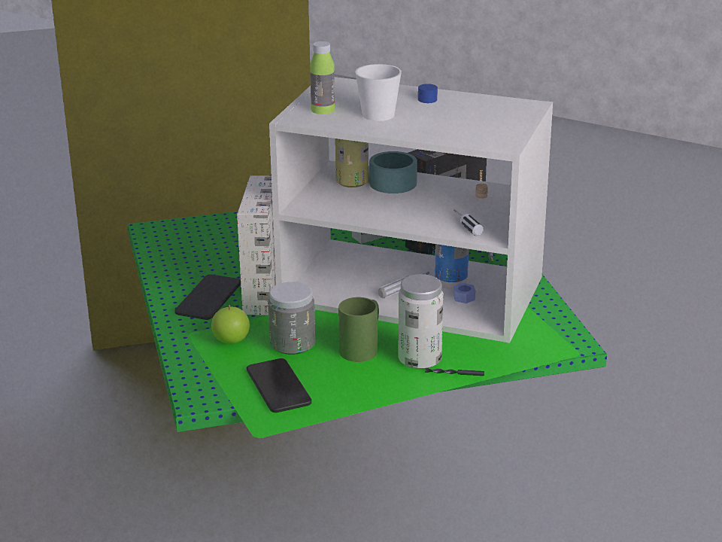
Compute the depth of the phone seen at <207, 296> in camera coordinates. Somewhere near 2.58 m.
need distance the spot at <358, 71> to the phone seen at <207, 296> Estimated: 0.53 m.
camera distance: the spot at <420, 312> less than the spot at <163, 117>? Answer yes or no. yes
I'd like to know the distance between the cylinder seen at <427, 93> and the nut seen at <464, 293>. It's about 0.38 m.
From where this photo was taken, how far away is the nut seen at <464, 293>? It's about 2.54 m away.
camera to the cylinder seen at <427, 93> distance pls Roughly 2.48 m from the viewpoint.
